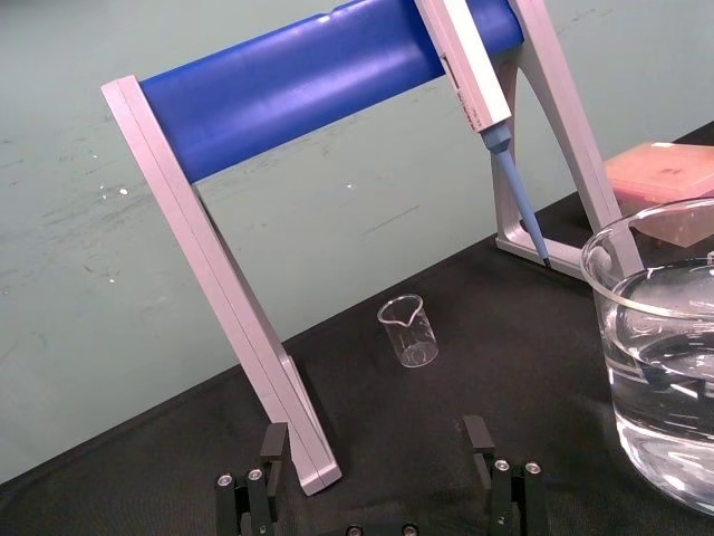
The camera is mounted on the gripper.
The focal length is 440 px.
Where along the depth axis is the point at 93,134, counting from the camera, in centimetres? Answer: 56 centimetres
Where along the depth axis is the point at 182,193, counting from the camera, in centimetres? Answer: 26 centimetres
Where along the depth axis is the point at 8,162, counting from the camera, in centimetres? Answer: 55 centimetres
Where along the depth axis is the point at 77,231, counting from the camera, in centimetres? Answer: 61 centimetres
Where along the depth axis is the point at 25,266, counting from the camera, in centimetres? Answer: 61 centimetres
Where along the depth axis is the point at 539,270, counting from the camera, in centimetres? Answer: 40 centimetres
